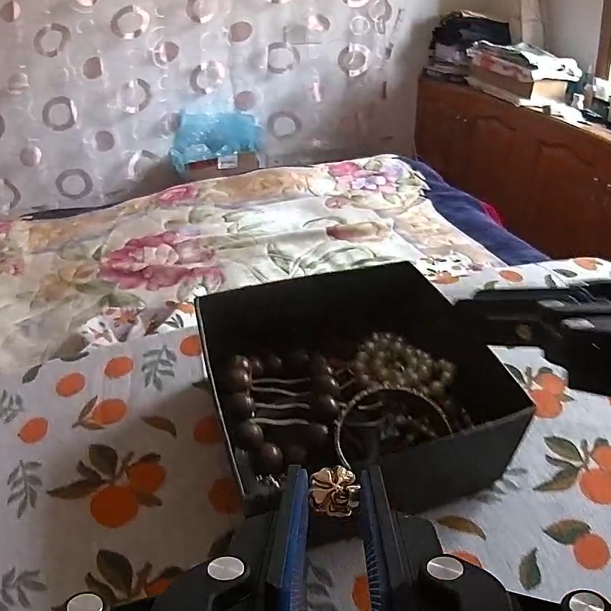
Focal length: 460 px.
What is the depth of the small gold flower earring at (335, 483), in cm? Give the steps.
True span ≈ 1.5 cm
Edge pixels: (332, 516), (337, 465)
Span in the image = √((337 − 332)² + (516 − 465)²) = 51 px
Depth = focal length × true span / span in the image = 460 × 1.5 / 51 = 13.5 cm
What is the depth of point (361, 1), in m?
1.53
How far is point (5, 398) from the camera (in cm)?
25.0
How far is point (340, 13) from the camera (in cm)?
155.1
